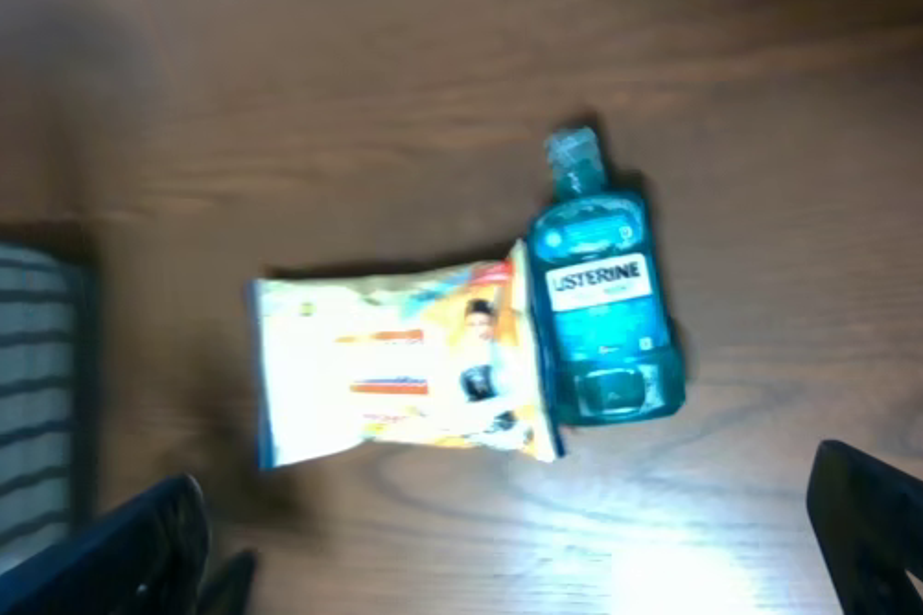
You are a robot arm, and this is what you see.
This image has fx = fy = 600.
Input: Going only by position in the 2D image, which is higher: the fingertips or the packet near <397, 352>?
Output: the packet near <397, 352>
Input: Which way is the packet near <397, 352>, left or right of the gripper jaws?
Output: left
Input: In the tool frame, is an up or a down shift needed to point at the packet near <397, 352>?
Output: down
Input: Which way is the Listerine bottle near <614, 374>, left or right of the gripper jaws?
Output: right
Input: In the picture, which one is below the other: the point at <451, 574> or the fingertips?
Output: the point at <451, 574>
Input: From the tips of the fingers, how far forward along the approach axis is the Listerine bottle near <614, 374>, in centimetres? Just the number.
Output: 21.8
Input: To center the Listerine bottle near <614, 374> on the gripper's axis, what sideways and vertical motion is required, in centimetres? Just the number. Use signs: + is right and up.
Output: 7.0, -11.3
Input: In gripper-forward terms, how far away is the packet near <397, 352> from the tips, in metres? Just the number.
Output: 0.250
